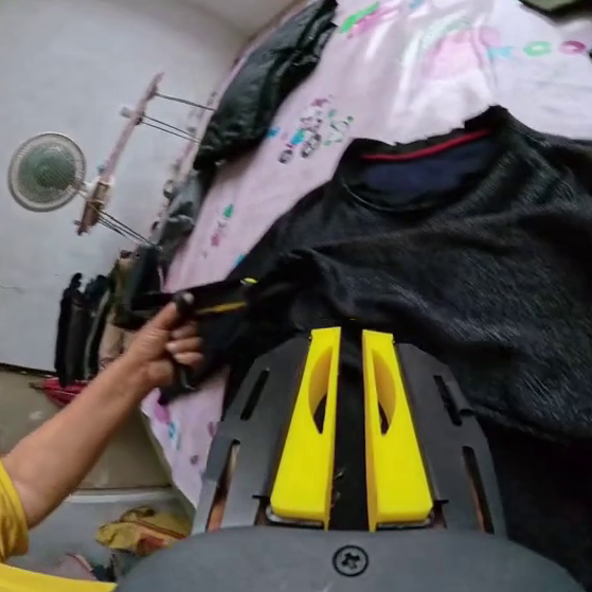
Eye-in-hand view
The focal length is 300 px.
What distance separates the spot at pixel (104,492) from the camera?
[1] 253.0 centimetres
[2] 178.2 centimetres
2
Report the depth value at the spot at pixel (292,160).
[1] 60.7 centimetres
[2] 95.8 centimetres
1
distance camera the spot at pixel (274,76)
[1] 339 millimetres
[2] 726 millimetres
2
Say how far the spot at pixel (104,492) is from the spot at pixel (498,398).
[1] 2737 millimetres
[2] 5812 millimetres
1
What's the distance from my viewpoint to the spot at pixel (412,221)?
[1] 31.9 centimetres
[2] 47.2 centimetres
1
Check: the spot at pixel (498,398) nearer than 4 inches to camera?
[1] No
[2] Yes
1
